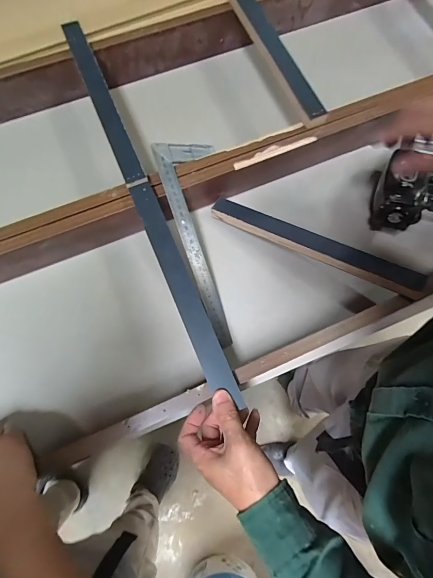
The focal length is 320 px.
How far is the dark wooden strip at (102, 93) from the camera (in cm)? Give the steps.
Edges: (70, 23), (136, 180)
Physical size ≈ 25.3 cm
Size in pixels = √((136 - 70)² + (180 - 23)²) = 170 px
Depth = focal length · physical size / size in pixels = 320 · 25.3 / 170 = 47.6 cm
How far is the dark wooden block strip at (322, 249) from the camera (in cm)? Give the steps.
Edges: (211, 211), (432, 290)
Physical size ≈ 34.3 cm
Size in pixels = √((432 - 211)² + (290 - 211)²) = 235 px
Depth = focal length · physical size / size in pixels = 320 · 34.3 / 235 = 46.7 cm
